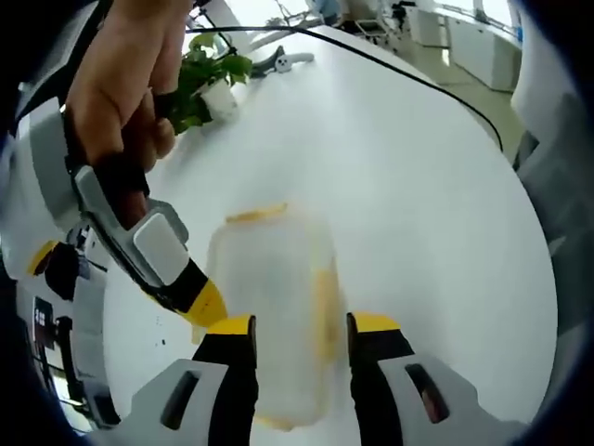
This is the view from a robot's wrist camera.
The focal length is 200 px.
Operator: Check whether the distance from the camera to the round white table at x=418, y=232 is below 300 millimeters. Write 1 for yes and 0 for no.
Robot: 1
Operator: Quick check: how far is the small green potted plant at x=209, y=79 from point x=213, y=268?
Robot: 451 millimeters
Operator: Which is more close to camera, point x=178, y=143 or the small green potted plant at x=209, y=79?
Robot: The small green potted plant at x=209, y=79
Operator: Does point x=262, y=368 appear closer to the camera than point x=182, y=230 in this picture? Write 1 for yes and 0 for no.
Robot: 0
